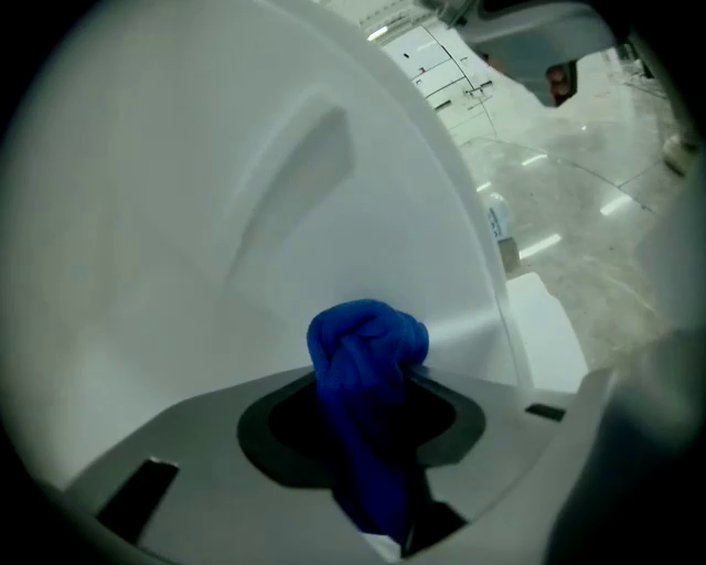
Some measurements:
Q: Estimate the distance that separates point (x=344, y=376) and the blue cloth seen at (x=370, y=332).
A: 2.5 cm
Q: Estimate the distance that separates point (x=406, y=368) and point (x=372, y=374).
A: 2.1 cm
Q: Estimate the distance that separates point (x=352, y=405) and point (x=349, y=362).
A: 2.0 cm
Q: Estimate the distance that separates point (x=340, y=404) and point (x=323, y=383).
A: 1.2 cm
